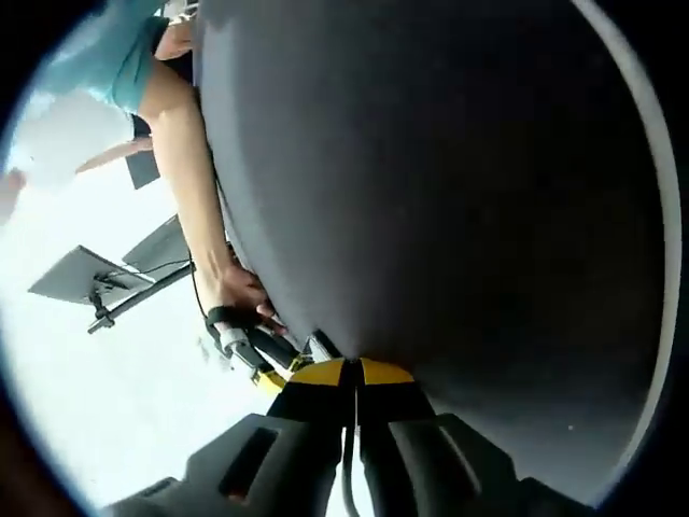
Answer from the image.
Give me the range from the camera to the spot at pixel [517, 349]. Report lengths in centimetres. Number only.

4.2

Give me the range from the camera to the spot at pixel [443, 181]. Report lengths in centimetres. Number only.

4.2

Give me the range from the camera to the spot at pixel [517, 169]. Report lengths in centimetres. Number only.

2.8

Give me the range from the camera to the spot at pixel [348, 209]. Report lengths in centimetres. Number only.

7.2

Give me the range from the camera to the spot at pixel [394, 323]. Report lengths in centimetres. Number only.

8.2

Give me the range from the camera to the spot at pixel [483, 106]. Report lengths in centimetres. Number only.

2.7

